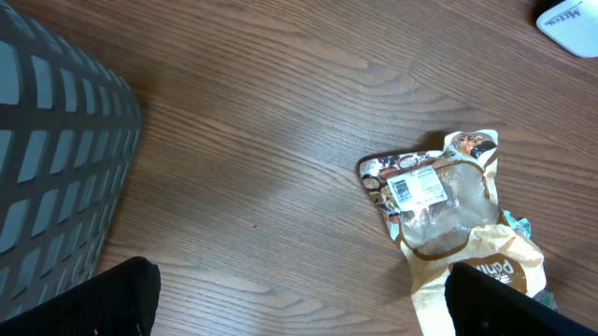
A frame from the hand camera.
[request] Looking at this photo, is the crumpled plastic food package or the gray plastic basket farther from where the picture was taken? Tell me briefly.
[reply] The crumpled plastic food package, by depth.
